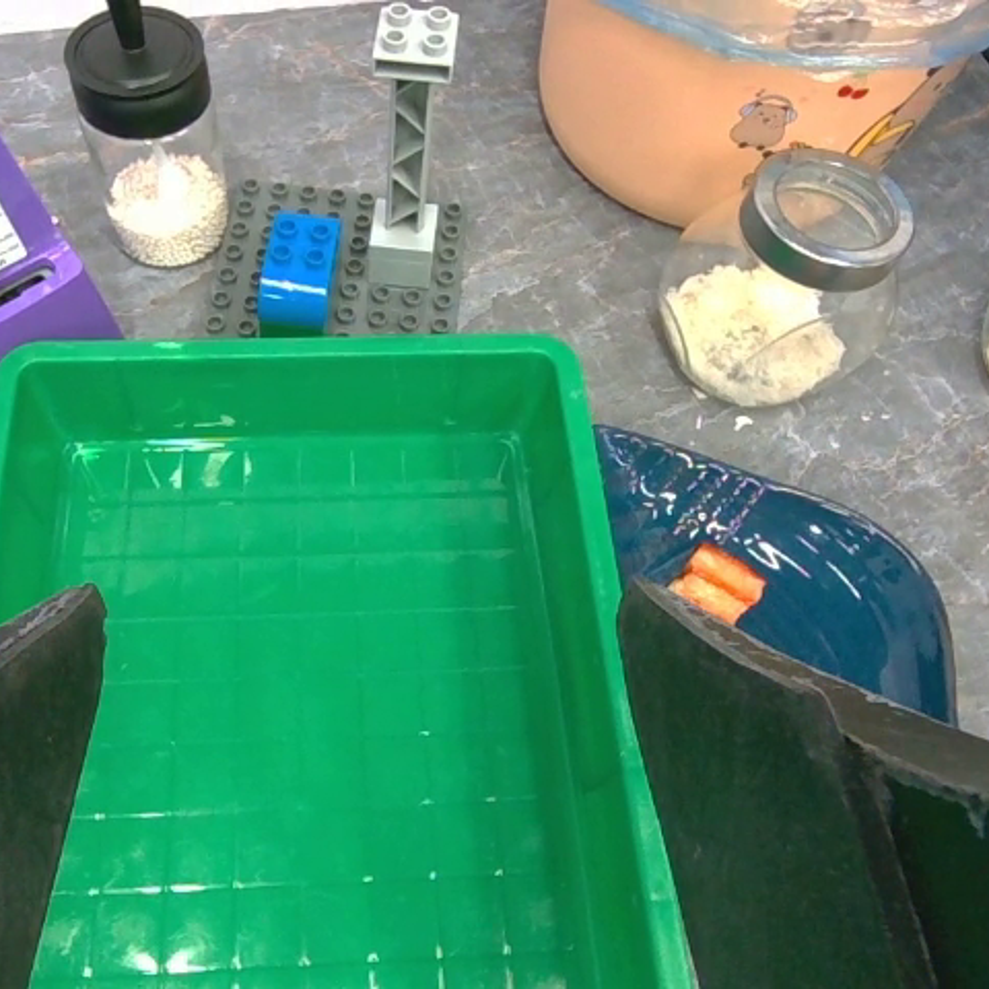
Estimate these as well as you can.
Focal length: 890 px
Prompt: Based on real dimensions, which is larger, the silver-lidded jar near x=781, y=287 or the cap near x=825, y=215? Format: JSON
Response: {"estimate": "silver-lidded jar"}

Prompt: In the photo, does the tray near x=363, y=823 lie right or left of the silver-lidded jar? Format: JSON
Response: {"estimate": "left"}

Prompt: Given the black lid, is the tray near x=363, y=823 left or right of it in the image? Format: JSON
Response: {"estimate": "right"}

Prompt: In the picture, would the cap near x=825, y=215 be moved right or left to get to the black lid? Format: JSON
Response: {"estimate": "left"}

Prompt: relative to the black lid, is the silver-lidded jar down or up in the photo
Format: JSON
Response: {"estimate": "down"}

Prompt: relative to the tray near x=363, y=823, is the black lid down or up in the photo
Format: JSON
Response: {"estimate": "up"}

